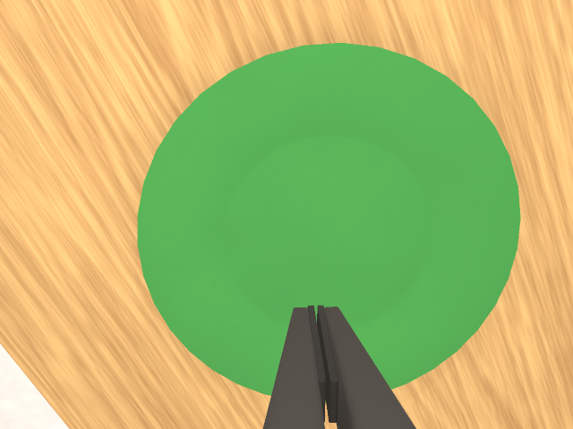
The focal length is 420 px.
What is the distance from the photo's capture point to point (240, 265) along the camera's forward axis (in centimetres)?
24.5

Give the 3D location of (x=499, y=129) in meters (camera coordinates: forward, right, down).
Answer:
(0.228, 0.117, -0.047)

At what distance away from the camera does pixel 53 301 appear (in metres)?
0.25

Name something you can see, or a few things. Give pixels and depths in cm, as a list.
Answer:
- plate (329, 212): 23.6 cm

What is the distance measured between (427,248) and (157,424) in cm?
21.5

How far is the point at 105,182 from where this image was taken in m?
0.23

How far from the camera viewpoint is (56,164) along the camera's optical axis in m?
0.23

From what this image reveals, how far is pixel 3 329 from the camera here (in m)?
0.26

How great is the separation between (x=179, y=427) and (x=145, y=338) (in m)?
0.07

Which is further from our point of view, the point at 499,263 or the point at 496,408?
the point at 496,408

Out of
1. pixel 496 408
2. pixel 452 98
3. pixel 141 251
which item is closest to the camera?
pixel 452 98

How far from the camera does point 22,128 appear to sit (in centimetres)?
22.2

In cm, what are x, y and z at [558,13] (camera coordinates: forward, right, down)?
(21.1, 13.8, -10.2)

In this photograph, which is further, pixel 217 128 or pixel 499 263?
pixel 499 263

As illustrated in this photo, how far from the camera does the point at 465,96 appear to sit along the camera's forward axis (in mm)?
208

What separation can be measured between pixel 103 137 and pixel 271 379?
0.17 metres

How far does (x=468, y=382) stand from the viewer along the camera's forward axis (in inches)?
11.01

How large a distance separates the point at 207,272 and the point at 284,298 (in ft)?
0.16
